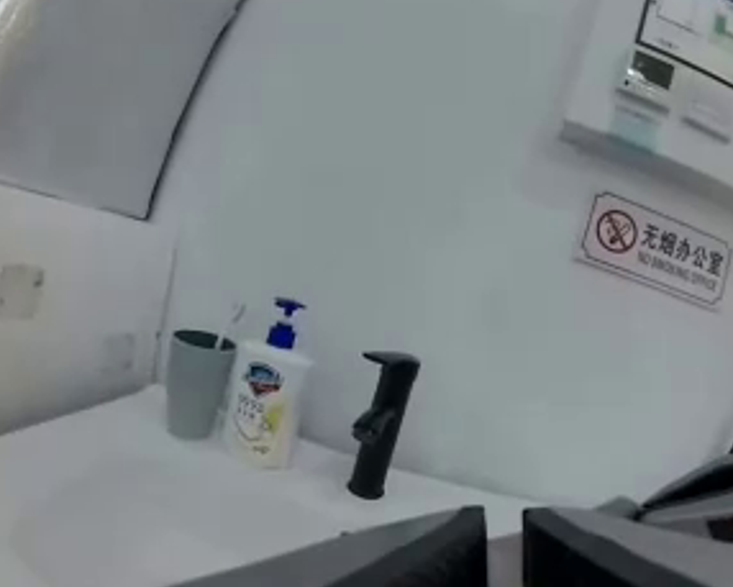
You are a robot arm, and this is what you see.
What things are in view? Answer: There is a grey cup with a toothbrush, a white pump bottle with a blue top, a black faucet, a no-smoking sign and part of a gripper.
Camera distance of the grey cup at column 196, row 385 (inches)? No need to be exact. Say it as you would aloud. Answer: nineteen inches
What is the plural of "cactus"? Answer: The plural of "cactus" is "cacti" or "cactuses".
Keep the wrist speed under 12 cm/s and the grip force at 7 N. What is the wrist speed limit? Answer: The wrist speed must stay under 12 cm/s.
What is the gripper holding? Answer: Nothing
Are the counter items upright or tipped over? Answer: They are all standing upright.
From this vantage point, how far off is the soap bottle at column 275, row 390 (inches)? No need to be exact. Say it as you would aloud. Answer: eighteen inches
